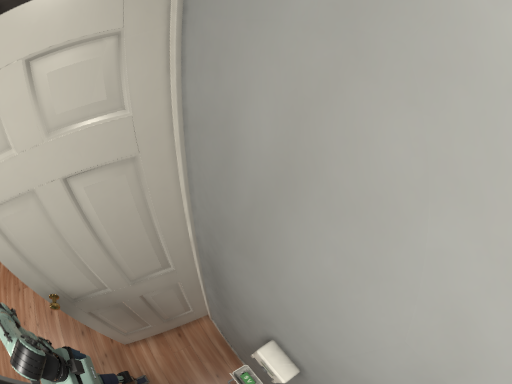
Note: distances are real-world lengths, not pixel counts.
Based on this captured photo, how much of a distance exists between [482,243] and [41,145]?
721mm

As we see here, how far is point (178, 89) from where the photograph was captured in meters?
0.417

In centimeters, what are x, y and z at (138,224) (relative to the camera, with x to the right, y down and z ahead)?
(-39.7, 11.0, 66.8)

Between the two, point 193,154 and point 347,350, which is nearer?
point 347,350

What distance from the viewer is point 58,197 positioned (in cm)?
43.6

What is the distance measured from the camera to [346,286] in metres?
0.219

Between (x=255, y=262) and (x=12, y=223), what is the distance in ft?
2.399

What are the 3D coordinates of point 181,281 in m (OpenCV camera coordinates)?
(-0.387, 0.465, 1.037)

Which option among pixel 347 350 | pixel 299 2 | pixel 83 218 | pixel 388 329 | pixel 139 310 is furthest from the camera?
pixel 139 310

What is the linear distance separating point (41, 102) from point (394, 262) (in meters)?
0.664

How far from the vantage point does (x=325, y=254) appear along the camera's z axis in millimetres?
233

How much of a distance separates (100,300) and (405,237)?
1.179 metres

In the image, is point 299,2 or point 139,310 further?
point 139,310

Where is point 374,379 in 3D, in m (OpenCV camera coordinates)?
(0.179, 0.283, 0.212)

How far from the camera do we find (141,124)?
476mm

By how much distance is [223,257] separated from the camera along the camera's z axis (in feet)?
1.859

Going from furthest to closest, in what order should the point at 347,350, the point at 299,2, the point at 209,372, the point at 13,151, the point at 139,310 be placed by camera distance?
the point at 209,372
the point at 139,310
the point at 13,151
the point at 347,350
the point at 299,2

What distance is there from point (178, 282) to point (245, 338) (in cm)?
46.3

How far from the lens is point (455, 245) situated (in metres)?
0.108

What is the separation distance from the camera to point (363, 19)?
0.357 feet

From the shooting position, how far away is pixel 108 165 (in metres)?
0.496

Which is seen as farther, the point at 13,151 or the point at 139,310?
the point at 139,310

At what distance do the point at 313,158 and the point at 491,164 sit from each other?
15.3cm
